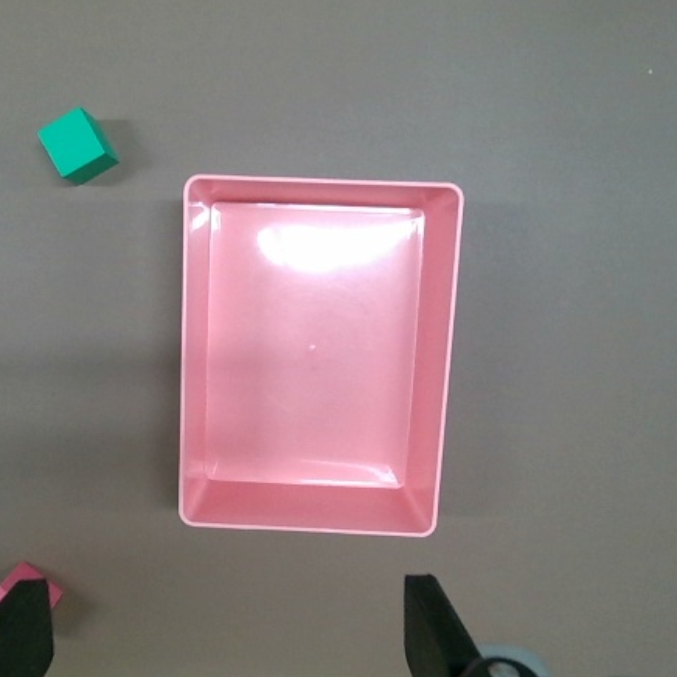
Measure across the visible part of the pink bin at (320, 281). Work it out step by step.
Actual size ≈ 32.7 cm
Edges: (311, 530), (323, 181)
Size in pixels = √((323 - 311)² + (530 - 181)²) = 349 px
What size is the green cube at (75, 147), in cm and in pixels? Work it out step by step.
Actual size ≈ 5.4 cm
Edges: (53, 161), (102, 132)
Size in pixels = √((102 - 53)² + (161 - 132)²) = 57 px
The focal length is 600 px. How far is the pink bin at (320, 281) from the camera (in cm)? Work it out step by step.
Depth = focal length · actual size / size in pixels = 600 · 32.7 / 349 = 56.2 cm
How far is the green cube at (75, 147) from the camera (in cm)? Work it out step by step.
Depth = focal length · actual size / size in pixels = 600 · 5.4 / 57 = 56.8 cm
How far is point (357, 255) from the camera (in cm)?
61.7
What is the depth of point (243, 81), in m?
0.593
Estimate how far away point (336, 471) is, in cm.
65.6
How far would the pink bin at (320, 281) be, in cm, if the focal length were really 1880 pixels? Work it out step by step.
Depth = focal length · actual size / size in pixels = 1880 · 32.7 / 349 = 176.1 cm
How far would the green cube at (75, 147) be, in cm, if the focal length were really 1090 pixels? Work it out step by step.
Depth = focal length · actual size / size in pixels = 1090 · 5.4 / 57 = 103.3 cm
